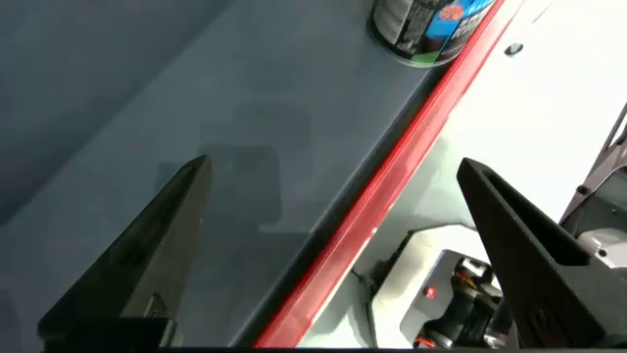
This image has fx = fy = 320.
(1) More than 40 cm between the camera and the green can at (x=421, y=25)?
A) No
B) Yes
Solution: A) No
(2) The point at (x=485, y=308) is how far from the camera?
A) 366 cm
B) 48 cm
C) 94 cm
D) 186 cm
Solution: C) 94 cm
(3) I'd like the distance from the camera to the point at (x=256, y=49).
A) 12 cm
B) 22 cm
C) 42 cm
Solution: B) 22 cm
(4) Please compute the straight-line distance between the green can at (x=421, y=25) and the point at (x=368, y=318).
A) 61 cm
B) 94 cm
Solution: B) 94 cm
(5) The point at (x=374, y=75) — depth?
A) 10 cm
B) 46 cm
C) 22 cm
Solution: C) 22 cm
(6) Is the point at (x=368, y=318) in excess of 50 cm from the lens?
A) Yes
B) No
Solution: A) Yes
